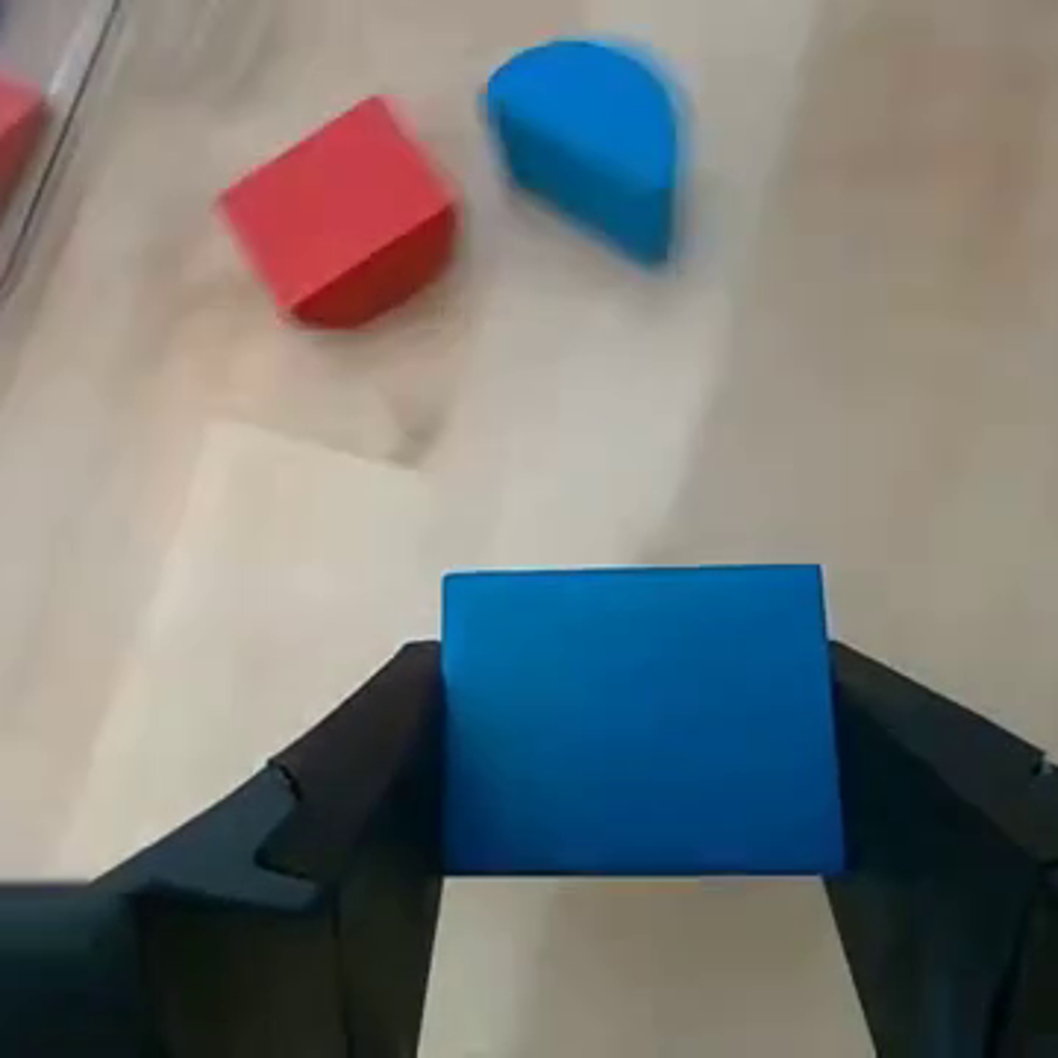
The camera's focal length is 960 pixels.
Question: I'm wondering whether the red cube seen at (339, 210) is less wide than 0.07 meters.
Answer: yes

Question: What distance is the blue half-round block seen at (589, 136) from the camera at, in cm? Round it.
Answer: About 16 centimeters.

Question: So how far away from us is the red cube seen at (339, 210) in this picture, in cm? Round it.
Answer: 17 centimeters, roughly.

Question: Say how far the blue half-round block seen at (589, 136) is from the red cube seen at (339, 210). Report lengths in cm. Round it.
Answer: Looks like 5 centimeters.

